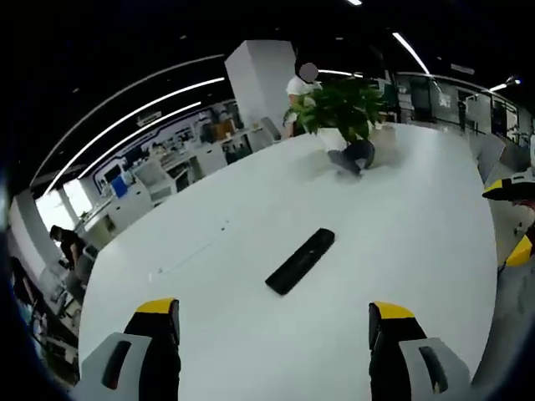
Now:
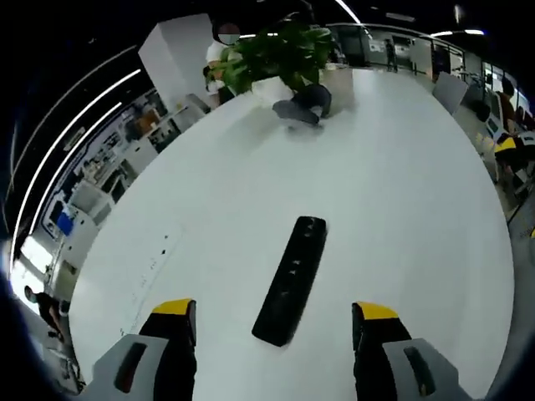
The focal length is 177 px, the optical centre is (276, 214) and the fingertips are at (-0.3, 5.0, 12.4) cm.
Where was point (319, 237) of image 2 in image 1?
[328, 242]
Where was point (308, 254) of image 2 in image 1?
[318, 249]
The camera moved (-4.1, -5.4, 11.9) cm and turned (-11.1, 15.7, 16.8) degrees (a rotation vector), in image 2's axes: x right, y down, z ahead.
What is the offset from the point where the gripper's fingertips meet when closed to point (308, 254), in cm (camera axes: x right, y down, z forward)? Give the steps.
Same point in image 1: (318, 249)
Lens distortion: small
Corrected for the turn = (318, 249) rotated by (11.1, -15.7, -16.8) degrees = (272, 208)
Disparity in y = 208 - 254 = -46 px
Pixels from centre = 208 - 214 = -6 px
Depth = (focal length * move down - pixels from centre * move ahead) / disparity = (177 * (-5.4) - (-6) * 11.9) / (-46) = (-955.8 - (-71.4)) / (-46) = -884.4 / (-46) = 19.2 cm
Right of the camera ~ 3.5 cm
Down from the camera ~ 4.5 cm
From the fingertips = (right, down, depth) - fingertips = (3.5, 4.5, 19.2) - (-0.3, 5.0, 12.4) = (3.8, -0.5, 6.8) cm
Would closing now pinch that exact spot? no
